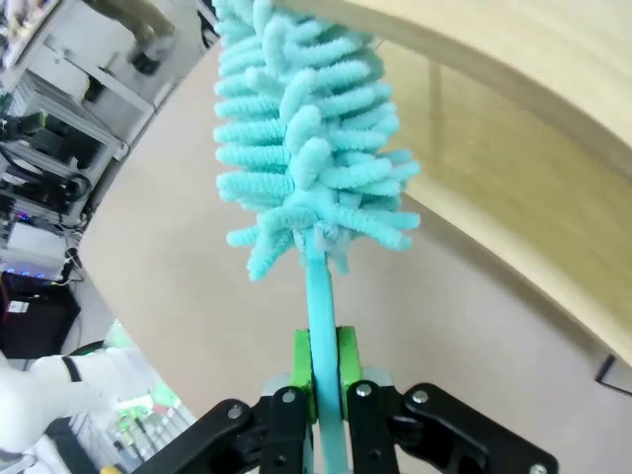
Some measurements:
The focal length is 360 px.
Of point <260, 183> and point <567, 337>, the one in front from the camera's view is point <260, 183>.
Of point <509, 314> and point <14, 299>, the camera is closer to point <509, 314>.
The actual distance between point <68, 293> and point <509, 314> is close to 186.4 cm.
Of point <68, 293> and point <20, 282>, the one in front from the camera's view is point <20, 282>.
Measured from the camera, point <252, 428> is 9.2 cm away.
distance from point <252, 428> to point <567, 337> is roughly 36.0 cm
